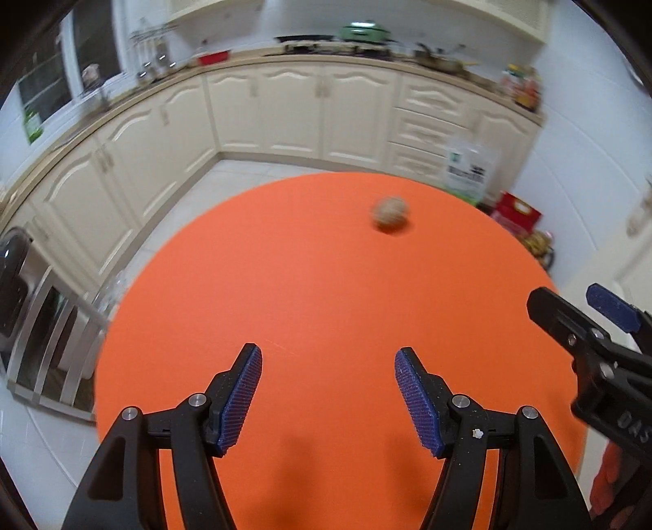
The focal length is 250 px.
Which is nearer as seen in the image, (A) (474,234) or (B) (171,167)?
(A) (474,234)

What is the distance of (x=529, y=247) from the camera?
78.9 cm

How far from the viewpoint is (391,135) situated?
118.7 centimetres

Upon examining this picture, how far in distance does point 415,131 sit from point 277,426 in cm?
142.1

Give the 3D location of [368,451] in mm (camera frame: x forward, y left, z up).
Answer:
(140, -26, -108)

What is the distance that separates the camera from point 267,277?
0.219 meters

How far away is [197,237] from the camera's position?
0.247 meters

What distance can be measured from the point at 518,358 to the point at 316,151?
60.39 inches

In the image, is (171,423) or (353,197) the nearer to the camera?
(171,423)

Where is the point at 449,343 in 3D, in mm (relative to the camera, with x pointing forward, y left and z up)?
(188, -99, -47)

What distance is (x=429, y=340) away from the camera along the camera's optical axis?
0.189 meters

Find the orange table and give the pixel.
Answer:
(326, 285)

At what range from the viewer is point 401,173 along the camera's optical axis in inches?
53.71

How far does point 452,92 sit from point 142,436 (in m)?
1.445

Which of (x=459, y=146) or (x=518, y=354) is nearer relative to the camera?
(x=518, y=354)

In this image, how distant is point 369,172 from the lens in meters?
1.426

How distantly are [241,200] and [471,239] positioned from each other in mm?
274

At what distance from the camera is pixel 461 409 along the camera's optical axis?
0.230ft
